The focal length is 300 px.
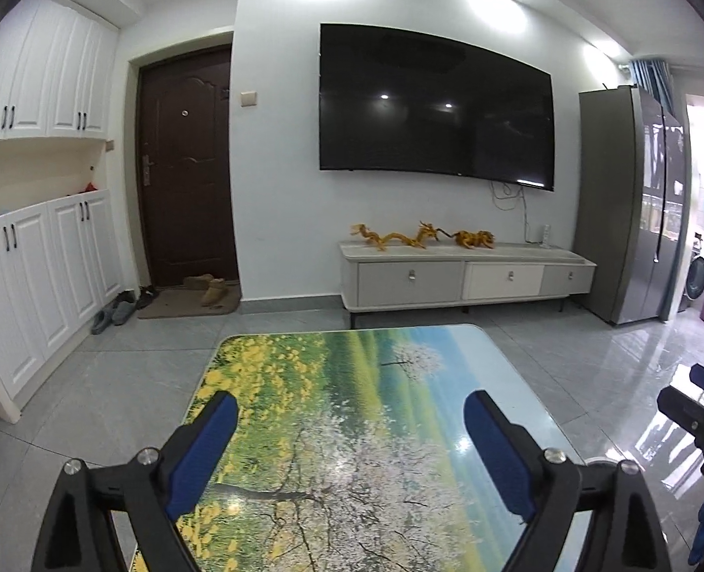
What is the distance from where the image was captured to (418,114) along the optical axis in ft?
4.715

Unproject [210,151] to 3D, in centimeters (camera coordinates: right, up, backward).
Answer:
(-104.6, 102.2, -193.5)

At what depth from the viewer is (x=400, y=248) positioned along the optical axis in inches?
62.00

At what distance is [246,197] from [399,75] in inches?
42.39

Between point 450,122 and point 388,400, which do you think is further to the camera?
point 450,122

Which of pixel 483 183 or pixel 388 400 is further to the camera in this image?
pixel 483 183

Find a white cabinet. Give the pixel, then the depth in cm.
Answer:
[464, 276], 157.4 cm

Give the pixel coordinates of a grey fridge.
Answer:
(627, 198)

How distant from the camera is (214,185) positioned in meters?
2.026

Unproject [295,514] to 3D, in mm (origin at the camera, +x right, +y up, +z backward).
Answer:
(-63, -250, -259)

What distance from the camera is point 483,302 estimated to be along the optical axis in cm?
166.0

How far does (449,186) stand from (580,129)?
1369 mm

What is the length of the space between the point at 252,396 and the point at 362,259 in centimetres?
105.3

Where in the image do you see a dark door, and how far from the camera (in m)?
(183,173), 1.956 m

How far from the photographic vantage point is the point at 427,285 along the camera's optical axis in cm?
154.6

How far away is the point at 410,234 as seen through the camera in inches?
68.53

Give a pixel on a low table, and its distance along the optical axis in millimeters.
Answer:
(357,419), 409 millimeters

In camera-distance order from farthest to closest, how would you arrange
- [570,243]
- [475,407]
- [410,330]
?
[570,243] > [410,330] > [475,407]

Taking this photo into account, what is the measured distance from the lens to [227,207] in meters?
2.094

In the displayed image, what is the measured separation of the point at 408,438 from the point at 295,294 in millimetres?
1483

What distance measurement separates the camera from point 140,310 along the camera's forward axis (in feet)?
5.911

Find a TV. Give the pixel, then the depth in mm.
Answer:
(434, 105), 1426 mm
